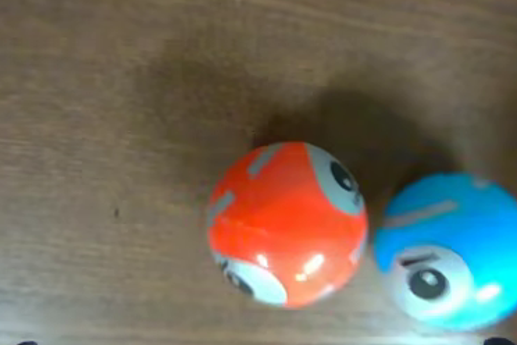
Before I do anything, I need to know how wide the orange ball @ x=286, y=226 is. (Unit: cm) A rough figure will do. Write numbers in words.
Five centimetres
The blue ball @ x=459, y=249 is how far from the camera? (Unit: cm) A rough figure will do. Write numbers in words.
Fifteen centimetres
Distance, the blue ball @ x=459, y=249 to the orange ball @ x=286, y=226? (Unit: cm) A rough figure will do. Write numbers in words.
Six centimetres
